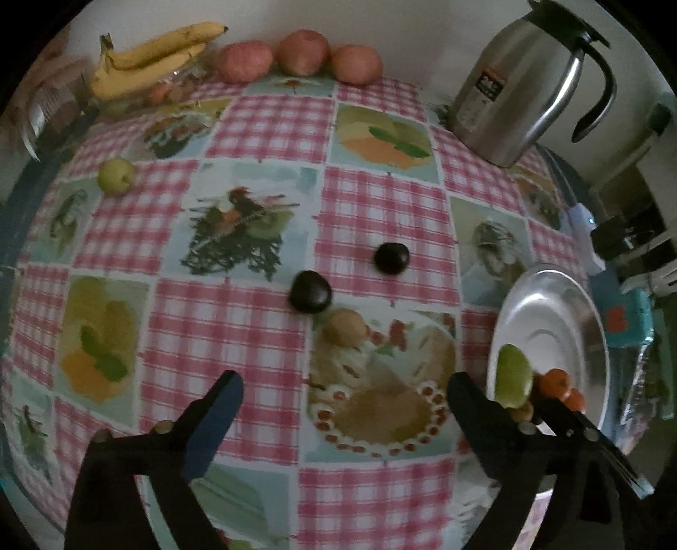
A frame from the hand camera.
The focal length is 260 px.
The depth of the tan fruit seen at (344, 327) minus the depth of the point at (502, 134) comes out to -7 centimeters.
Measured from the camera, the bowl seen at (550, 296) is 22 centimeters away.
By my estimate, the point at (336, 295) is 19 centimeters from the camera.
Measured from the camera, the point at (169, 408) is 14 centimeters away.
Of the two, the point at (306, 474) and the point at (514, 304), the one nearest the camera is the point at (306, 474).
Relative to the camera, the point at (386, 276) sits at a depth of 20 centimeters.
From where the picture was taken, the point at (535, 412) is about 16 centimeters away.
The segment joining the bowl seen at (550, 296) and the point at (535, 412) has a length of 13 centimeters.
